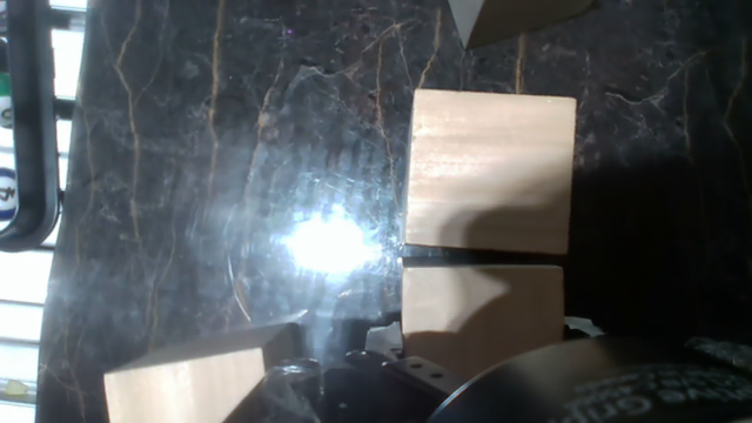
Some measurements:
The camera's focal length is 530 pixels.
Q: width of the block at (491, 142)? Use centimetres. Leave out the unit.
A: 6.1
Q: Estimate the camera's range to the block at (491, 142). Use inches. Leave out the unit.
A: 7.8
